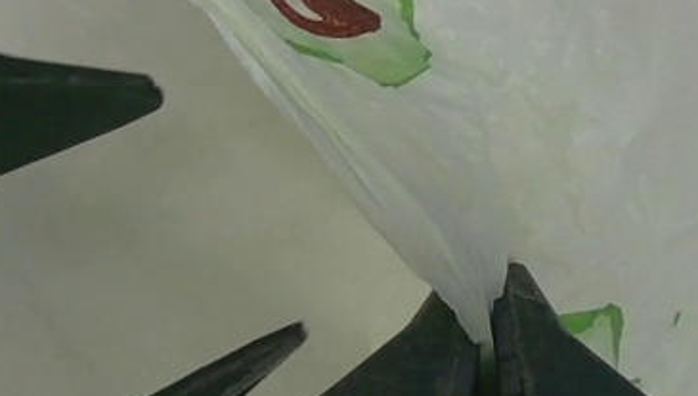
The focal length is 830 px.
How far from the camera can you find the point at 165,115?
33.5 cm

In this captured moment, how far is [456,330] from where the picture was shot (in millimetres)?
108

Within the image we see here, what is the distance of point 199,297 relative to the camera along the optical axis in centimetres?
34.4

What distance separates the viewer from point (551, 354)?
0.311 feet

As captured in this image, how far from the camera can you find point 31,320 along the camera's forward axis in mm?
342

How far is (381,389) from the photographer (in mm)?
89

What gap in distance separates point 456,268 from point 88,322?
0.819 feet

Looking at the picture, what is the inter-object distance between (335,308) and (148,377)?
0.250 ft

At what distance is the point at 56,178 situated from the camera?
0.336m

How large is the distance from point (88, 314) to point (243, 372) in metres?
0.161

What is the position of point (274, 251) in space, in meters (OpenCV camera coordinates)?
(-0.028, 0.021, 0.344)

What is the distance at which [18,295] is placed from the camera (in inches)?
13.39

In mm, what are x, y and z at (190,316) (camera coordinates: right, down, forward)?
(-60, 46, 345)

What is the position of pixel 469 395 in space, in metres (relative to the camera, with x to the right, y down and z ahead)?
(0.013, 0.021, 0.090)

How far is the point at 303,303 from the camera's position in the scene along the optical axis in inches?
13.64
